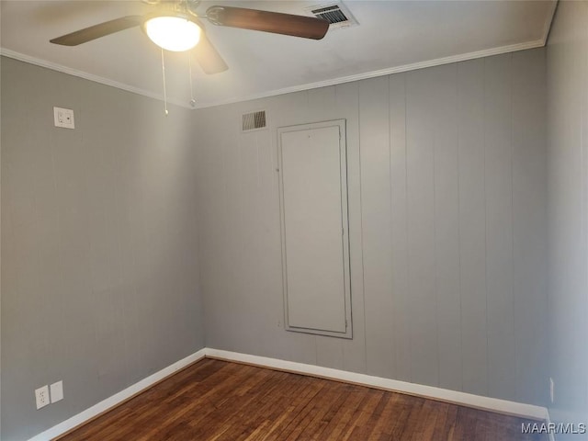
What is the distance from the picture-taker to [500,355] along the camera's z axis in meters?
2.59

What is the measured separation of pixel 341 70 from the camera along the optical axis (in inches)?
112

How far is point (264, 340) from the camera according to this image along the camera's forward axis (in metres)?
3.46

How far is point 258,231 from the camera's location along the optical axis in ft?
11.2

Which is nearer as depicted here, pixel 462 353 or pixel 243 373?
pixel 462 353

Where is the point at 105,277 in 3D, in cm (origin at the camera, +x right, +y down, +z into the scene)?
(-137, 42, 282)

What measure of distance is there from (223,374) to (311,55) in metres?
2.64

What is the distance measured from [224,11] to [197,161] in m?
2.23

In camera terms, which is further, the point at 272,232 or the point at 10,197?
the point at 272,232

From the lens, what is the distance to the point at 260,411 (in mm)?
2727

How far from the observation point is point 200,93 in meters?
3.33

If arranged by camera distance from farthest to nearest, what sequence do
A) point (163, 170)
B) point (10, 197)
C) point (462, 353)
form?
1. point (163, 170)
2. point (462, 353)
3. point (10, 197)

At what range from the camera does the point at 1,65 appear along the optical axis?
2.24 metres

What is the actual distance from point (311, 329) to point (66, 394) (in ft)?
5.89

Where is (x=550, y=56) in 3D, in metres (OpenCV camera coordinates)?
(1.45, -0.93, 2.20)

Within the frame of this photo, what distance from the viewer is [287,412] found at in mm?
2689

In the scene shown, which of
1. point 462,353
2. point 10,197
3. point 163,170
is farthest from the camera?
point 163,170

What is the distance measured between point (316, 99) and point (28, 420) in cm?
291

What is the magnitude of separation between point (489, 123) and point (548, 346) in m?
1.46

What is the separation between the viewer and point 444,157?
8.84ft

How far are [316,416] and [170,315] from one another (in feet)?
4.98

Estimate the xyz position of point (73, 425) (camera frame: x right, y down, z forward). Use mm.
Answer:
(-1459, 1362, 2572)

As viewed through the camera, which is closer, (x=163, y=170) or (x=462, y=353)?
(x=462, y=353)
